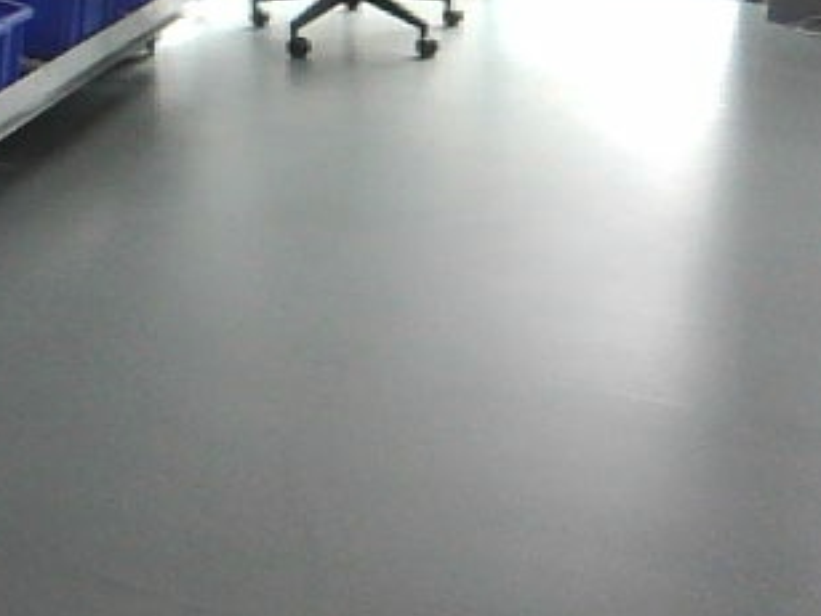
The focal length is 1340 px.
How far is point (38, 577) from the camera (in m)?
1.574
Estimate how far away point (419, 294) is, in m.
2.329
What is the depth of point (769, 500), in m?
1.706
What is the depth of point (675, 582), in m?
1.562
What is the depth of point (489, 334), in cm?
212.2
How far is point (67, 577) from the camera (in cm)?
156.5
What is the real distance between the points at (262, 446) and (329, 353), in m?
0.255
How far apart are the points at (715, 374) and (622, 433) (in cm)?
22.9
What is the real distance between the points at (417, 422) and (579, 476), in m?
0.255
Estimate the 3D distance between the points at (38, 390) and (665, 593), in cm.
94.6
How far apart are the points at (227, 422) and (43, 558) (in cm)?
37.1
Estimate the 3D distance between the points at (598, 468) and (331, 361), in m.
0.477
